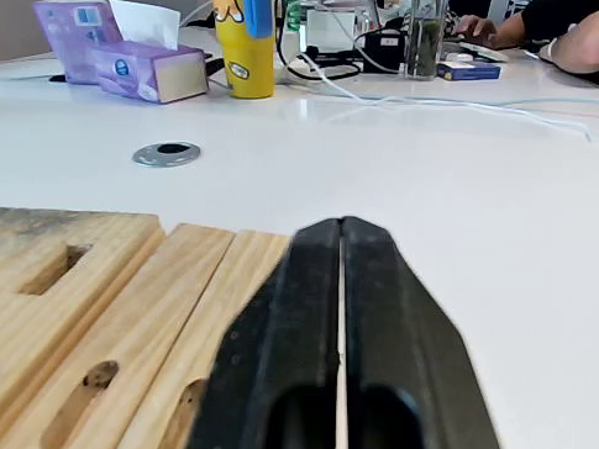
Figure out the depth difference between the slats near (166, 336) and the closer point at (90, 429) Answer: 28 mm
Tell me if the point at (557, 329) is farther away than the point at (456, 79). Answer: No
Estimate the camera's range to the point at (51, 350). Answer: 143 mm
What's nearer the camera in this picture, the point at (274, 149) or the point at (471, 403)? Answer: The point at (471, 403)
